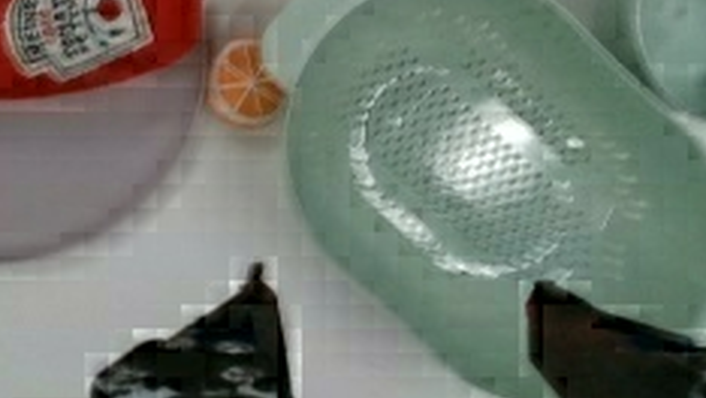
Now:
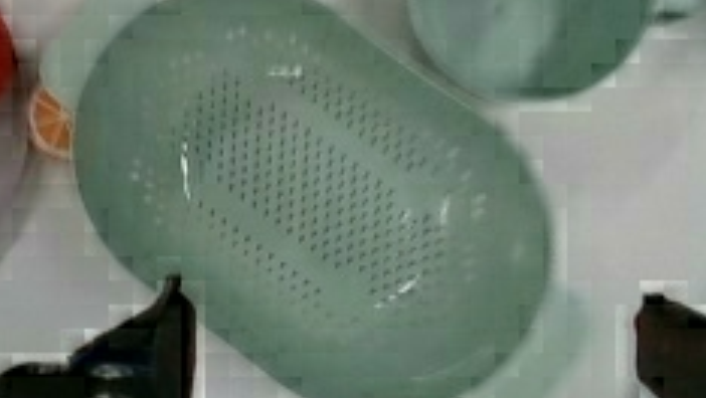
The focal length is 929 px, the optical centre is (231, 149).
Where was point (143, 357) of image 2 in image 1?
on the gripper
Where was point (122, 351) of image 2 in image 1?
on the gripper
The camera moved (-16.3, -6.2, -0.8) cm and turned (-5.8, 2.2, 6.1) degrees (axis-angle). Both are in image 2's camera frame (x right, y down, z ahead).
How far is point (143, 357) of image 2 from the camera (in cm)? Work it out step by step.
Match in image 1: it moves with the camera, so can't triangulate
Depth by eye ≈ 12.7 cm
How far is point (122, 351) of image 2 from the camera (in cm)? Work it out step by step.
Match in image 1: it moves with the camera, so can't triangulate
Depth by eye ≈ 12.9 cm
